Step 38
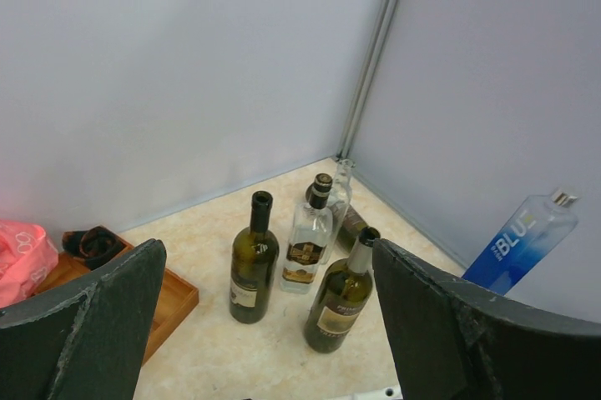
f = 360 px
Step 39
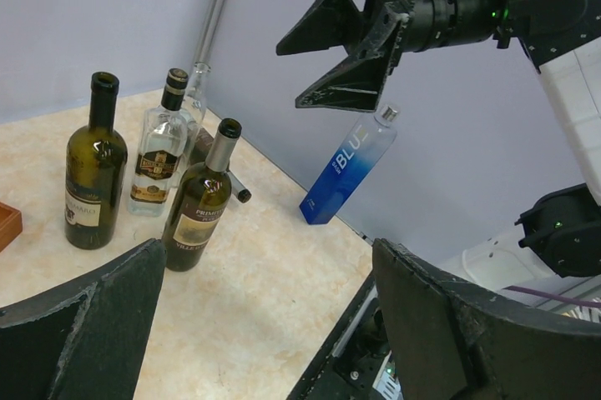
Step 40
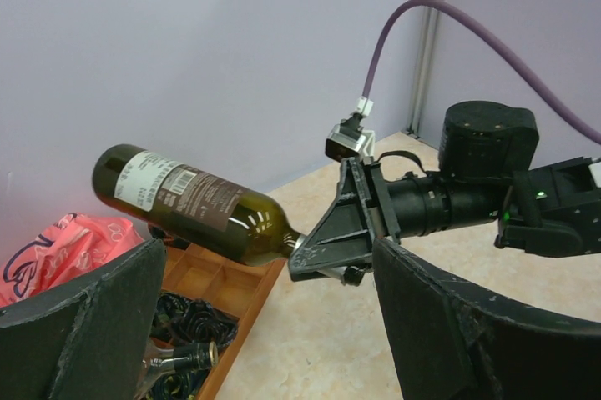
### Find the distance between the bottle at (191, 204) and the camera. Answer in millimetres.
343 millimeters

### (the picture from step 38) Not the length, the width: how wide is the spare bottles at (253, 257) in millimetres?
70 millimeters

